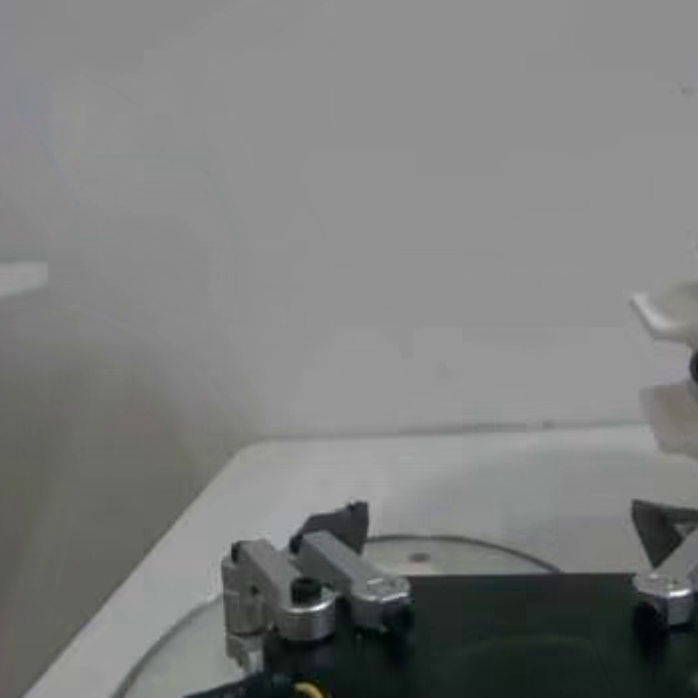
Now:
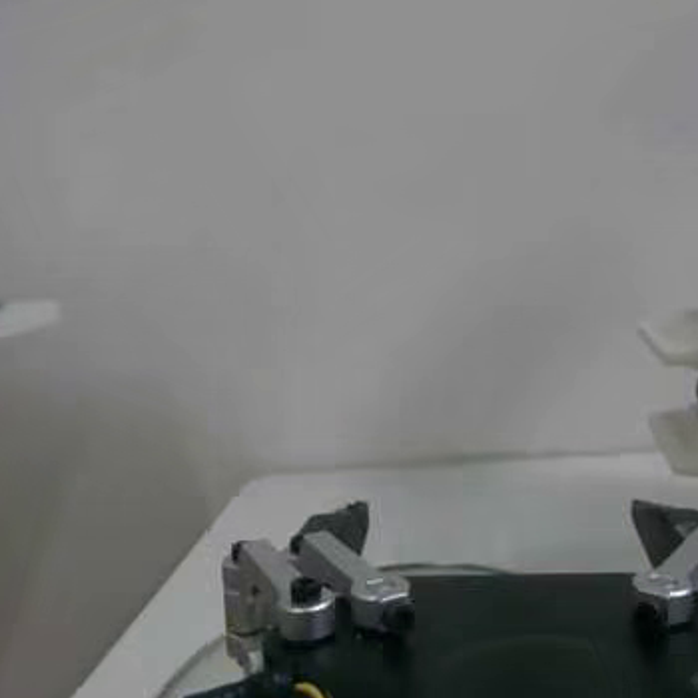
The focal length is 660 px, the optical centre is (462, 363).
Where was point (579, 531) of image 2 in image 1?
[570, 505]
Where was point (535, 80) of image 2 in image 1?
[536, 40]
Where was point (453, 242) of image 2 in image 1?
[450, 209]
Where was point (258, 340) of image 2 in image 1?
[251, 306]
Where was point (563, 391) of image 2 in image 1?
[559, 363]
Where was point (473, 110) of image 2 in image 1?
[472, 71]
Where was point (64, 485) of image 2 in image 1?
[59, 450]
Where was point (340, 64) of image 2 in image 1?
[334, 21]
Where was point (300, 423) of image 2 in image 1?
[293, 391]
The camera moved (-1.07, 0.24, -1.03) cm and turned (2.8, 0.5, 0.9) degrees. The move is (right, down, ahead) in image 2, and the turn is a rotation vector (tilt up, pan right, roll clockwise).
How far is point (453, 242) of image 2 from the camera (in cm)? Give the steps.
Match in image 1: (450, 209)
Lens distortion: small
Without the rotation = (450, 209) rotated by (-2.8, -0.5, -0.9) degrees = (442, 243)
Disparity in x = 442 - 453 = -11 px
Pixels from centre = 442 - 462 = -20 px
Depth = (focal length * move right - pixels from centre * move ahead) / disparity = (660 * (-1.07) - (-20) * (-1.03)) / (-11) = (-706.2 - 20.6) / (-11) = -726.8 / (-11) = 66.1 cm
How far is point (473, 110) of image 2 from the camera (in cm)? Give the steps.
Match in image 1: (472, 71)
Lens distortion: small
Without the rotation = (472, 71) rotated by (-2.8, -0.5, -0.9) degrees = (462, 109)
Disparity in x = 462 - 473 = -11 px
Pixels from centre = 462 - 462 = 0 px
Depth = (focal length * move right - pixels from centre * move ahead) / disparity = (660 * (-1.07) - 0 * (-1.03)) / (-11) = (-706.2 - 0) / (-11) = -706.2 / (-11) = 64.2 cm
